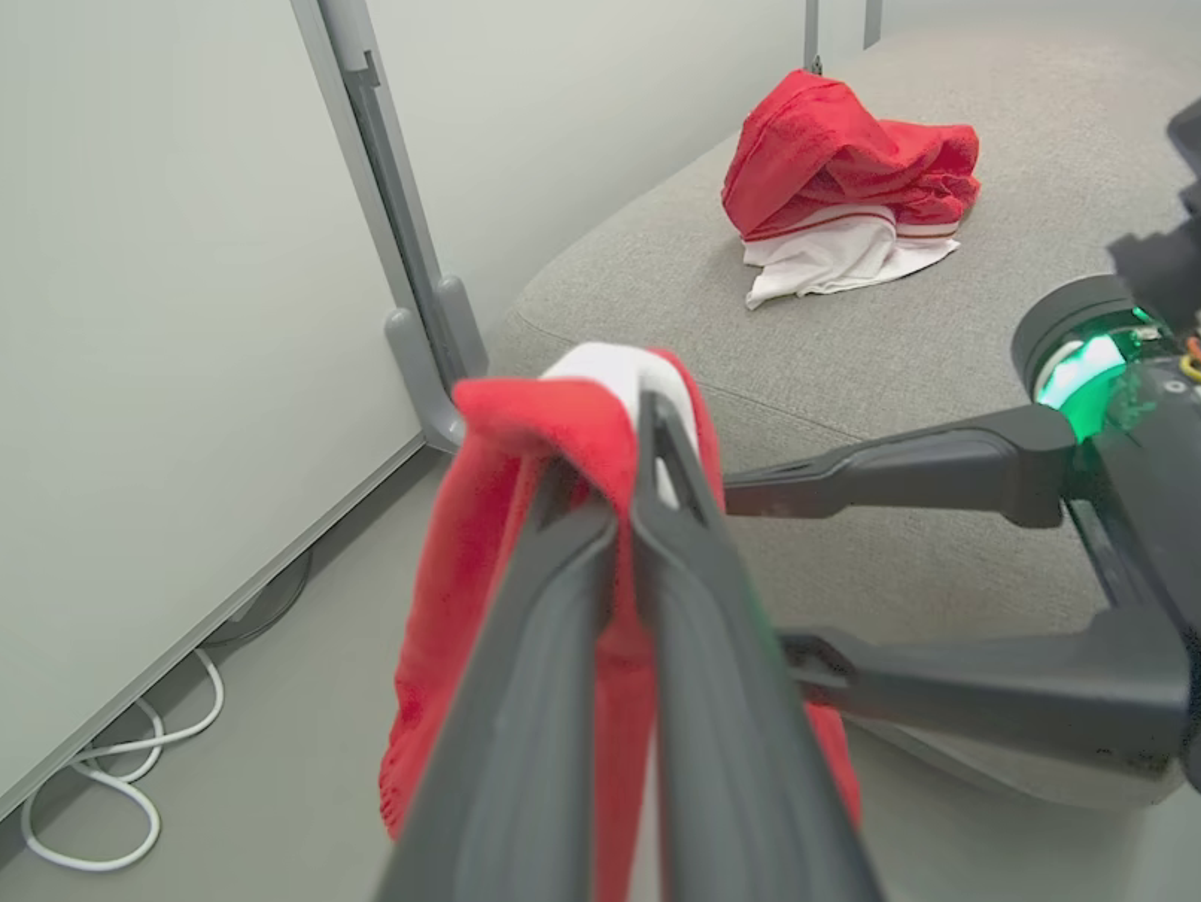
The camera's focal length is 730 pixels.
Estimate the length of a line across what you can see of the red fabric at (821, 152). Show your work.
True size ≈ 17.0 cm
Opposite edges: (733, 156), (977, 147)
Size in the image = √((977 − 733)² + (156 − 147)²) = 244 px
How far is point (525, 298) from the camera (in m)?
0.609
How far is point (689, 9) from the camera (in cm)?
112.0
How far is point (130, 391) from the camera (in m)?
0.586
